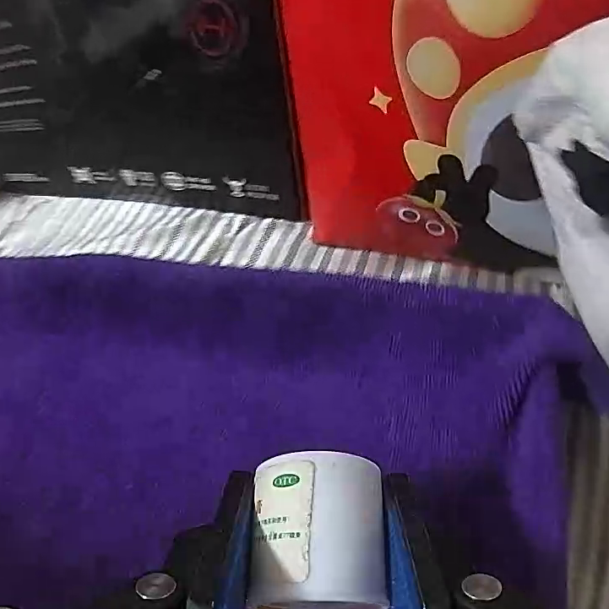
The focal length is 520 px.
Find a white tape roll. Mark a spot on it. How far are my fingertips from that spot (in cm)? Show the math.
Where the fingertips would meet: pixel (323, 499), depth ≈ 12.9 cm
White tape roll: pixel (319, 502), depth ≈ 9.8 cm
Forward = object depth - fingertip depth = 9.8 - 12.9 = -3.1 cm
Right of the fingertips ≈ -0.1 cm
Down from the fingertips ≈ -0.8 cm
Distance = √(forward² + right² + down²) = √((-3.1)² + (-0.1)² + (-0.8)²) = 3.2 cm
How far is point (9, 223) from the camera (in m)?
0.27
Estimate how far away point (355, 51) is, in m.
0.15
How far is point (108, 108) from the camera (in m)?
0.21
